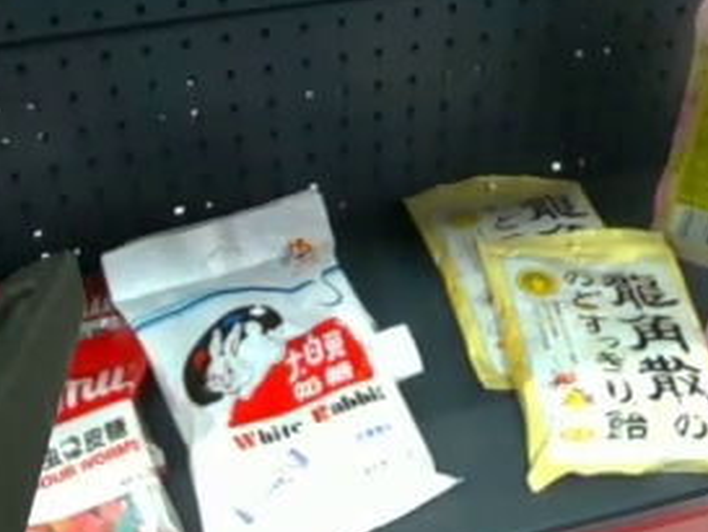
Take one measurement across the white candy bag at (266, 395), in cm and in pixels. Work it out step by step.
Physical span ≈ 14.8 cm
Edge pixels: (176, 427), (414, 344)
Apparent span = √((414 - 176)² + (427 - 344)²) = 252 px
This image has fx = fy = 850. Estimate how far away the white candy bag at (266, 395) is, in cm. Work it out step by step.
Distance = focal length × physical span / apparent span = 850 × 14.8 / 252 = 49.9 cm
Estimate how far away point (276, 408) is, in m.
0.471
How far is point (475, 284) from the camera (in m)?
0.565
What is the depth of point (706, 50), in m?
0.495
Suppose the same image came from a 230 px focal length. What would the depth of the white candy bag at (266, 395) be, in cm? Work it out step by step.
Distance = focal length × physical span / apparent span = 230 × 14.8 / 252 = 13.5 cm
